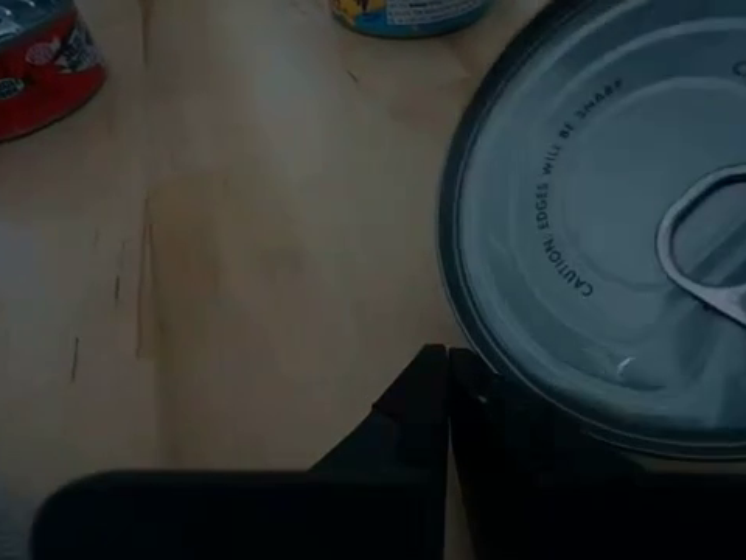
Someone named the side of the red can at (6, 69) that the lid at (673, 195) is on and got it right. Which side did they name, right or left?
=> right
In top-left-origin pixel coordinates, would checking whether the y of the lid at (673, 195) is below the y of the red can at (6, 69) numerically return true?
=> no
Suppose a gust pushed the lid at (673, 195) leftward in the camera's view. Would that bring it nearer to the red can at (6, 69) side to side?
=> yes
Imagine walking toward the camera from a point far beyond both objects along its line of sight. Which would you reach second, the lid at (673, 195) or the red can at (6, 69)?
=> the lid
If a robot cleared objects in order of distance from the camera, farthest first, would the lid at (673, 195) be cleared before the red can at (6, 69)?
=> no
